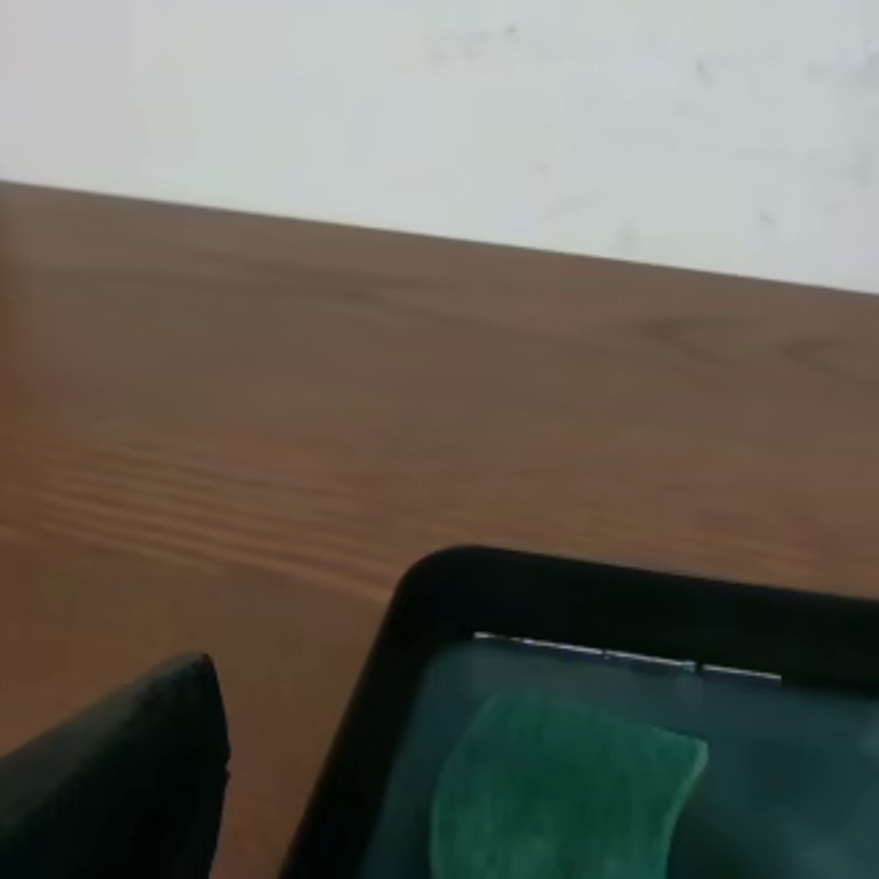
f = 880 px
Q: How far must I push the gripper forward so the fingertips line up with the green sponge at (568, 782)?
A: 9.3 cm along the approach axis.
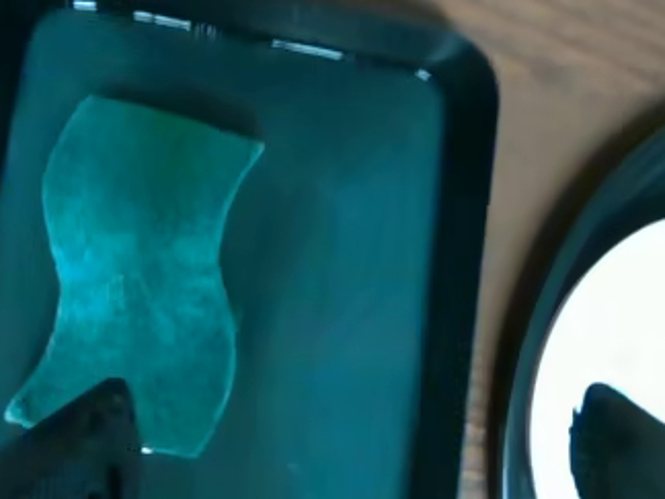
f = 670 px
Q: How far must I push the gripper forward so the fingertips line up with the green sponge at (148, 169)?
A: 14.0 cm along the approach axis.
